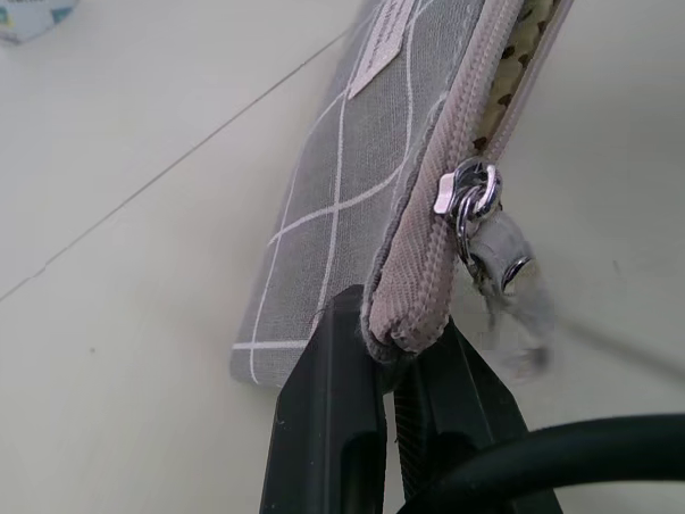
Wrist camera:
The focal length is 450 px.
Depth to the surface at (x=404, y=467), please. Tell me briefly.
Estimated at 68 mm.
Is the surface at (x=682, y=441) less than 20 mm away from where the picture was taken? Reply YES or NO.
NO
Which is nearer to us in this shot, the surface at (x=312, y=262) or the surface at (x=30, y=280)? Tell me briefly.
Closer: the surface at (x=312, y=262)
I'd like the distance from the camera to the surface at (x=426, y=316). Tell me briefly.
About 62 mm.
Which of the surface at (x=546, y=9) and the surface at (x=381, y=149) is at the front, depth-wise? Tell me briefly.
The surface at (x=546, y=9).
